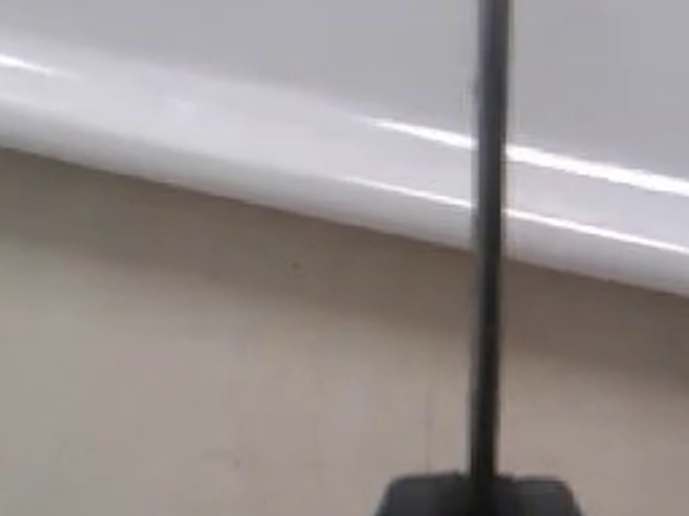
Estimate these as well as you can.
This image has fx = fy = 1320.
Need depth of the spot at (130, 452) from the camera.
about 20.6 centimeters
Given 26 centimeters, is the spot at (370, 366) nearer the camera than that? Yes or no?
yes
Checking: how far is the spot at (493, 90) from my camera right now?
about 20.1 centimeters
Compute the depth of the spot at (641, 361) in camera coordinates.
about 19.4 centimeters
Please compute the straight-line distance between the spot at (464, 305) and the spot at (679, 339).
about 3.3 centimeters
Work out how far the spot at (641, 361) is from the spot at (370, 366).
about 4.1 centimeters
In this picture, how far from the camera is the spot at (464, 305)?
about 20.0 centimeters
